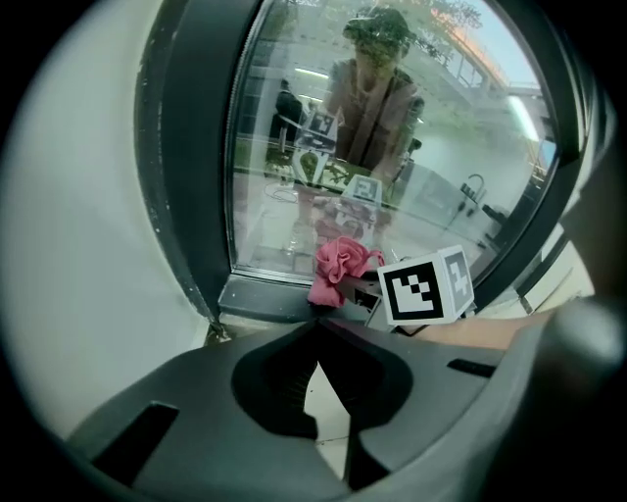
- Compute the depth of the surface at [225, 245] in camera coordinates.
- 23.3 cm
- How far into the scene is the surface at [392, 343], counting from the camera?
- 6.1 cm
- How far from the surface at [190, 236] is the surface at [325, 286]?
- 22.8 cm
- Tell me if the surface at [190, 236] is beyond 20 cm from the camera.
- no
